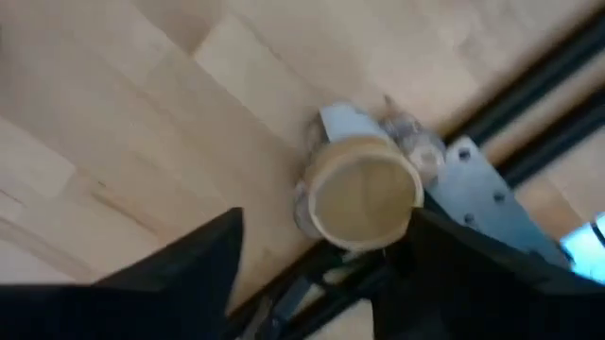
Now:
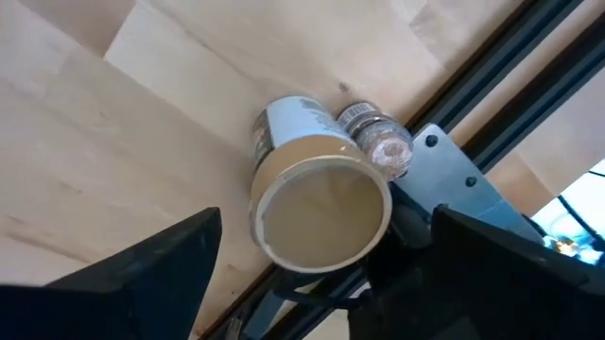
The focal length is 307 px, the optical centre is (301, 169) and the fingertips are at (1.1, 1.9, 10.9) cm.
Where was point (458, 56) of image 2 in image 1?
[496, 81]
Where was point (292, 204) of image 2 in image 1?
[342, 185]
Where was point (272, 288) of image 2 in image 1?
[304, 274]
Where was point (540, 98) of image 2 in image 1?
[576, 126]
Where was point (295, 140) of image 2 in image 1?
[345, 135]
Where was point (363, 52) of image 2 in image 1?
[409, 70]
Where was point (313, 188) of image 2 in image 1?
[357, 177]
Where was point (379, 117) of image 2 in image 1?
[418, 127]
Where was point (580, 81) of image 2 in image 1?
out of view
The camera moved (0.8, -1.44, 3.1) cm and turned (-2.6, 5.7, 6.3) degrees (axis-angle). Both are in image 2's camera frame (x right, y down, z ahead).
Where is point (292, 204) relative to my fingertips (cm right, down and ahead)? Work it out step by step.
In image 1: (342, 185)
Lens distortion: small
Corrected for the turn = (342, 185) rotated by (2.6, -5.7, -6.3) degrees = (312, 168)
Disparity in y = 168 − 204 = -36 px
Pixels from centre = 168 − 169 = -1 px
Depth = (focal length × move down − pixels from centre × move ahead) / disparity = (307 × (-1.44) − (-1) × 3.1) / (-36) = (-442.08 − (-3.1)) / (-36) = -438.98 / (-36) = 12.2 cm
Right of the camera = (x − centre x) × depth / focal length = (292 − 301) × 12.2 / 307 = -0.4 cm
Down from the camera = (y − centre y) × depth / focal length = (204 − 169) × 12.2 / 307 = 1.4 cm
Offset = (right, down, depth) − fingertips = (-0.4, 1.4, 12.2) − (1.1, 1.9, 10.9) = (-1.5, -0.5, 1.3) cm
Is that point where the fingertips would close? maybe
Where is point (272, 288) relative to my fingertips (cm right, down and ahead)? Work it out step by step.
In image 1: (304, 274)
Lens distortion: small
Corrected for the turn = (304, 274) rotated by (2.6, -5.7, -6.3) degrees = (284, 260)
Disparity in y = 260 − 288 = -28 px
Pixels from centre = 260 − 169 = 91 px
Depth = (focal length × move down − pixels from centre × move ahead) / disparity = (307 × (-1.44) − 91 × 3.1) / (-28) = (-442.08 − 282.1) / (-28) = -724.18 / (-28) = 25.9 cm
Right of the camera = (x − centre x) × depth / focal length = (272 − 301) × 25.9 / 307 = -2.4 cm
Down from the camera = (y − centre y) × depth / focal length = (288 − 169) × 25.9 / 307 = 10.0 cm
Offset = (right, down, depth) − fingertips = (-2.4, 10.0, 25.9) − (1.1, 1.9, 10.9) = (-3.5, 8.1, 15.0) cm
Is that point where the fingertips would close? no
